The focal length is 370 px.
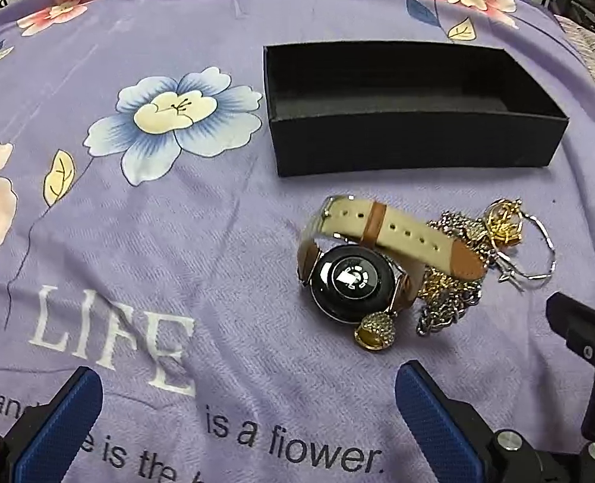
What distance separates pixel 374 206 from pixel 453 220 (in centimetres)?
8.3

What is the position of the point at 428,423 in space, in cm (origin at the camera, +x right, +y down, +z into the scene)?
(3.9, 5.0, 8.9)

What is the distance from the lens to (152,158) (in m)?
0.223

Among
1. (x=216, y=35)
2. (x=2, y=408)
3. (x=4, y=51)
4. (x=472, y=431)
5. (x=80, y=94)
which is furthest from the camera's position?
(x=4, y=51)

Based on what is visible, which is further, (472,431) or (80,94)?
(80,94)

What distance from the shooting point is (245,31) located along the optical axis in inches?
12.77

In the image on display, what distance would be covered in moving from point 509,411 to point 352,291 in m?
0.094

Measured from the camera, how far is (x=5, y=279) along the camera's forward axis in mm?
164

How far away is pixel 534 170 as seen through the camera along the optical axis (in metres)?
0.209

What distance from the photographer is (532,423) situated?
125 mm

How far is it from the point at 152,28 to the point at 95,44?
71mm

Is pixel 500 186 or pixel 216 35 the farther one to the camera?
pixel 216 35

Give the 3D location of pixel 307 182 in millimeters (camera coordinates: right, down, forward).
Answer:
(6, -34, 207)

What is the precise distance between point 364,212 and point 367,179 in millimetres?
87

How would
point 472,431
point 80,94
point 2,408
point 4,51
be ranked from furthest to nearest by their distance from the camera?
1. point 4,51
2. point 80,94
3. point 2,408
4. point 472,431

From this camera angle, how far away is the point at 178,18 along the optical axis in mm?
357

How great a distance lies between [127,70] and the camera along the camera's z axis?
0.968 feet

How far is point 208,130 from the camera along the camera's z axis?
237mm

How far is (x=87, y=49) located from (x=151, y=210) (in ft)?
0.965

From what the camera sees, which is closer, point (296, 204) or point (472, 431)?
point (472, 431)

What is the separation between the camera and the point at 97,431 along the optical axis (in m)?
0.130

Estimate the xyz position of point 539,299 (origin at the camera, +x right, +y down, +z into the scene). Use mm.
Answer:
(128, 27, 159)

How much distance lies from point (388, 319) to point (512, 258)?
0.085 m
